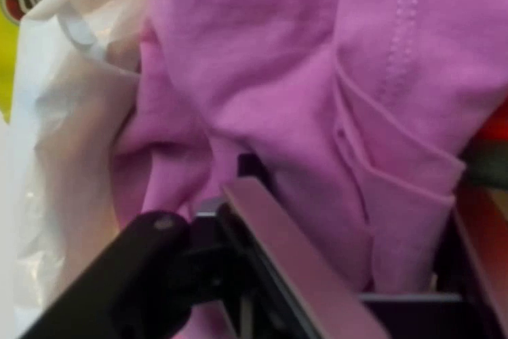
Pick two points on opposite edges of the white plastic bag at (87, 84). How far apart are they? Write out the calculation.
True span ≈ 3.6 cm
Edges: (17, 64), (134, 98)
Span in pixels = √((134 − 17)² + (98 − 64)²) = 122 px
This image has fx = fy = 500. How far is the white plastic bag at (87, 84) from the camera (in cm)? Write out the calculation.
Depth = focal length × true span / span in pixels = 500 × 3.6 / 122 = 14.8 cm
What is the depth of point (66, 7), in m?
0.153
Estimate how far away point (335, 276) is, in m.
0.089
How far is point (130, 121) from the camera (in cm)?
16.7
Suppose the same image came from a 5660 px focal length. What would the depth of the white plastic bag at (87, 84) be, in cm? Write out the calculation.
Depth = focal length × true span / span in pixels = 5660 × 3.6 / 122 = 167.0 cm
